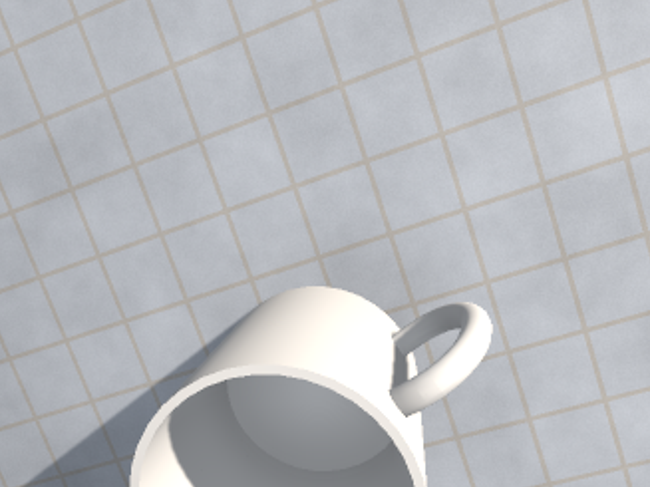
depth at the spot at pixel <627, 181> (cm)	26.1
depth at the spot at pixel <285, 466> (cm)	28.8
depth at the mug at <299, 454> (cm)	28.9
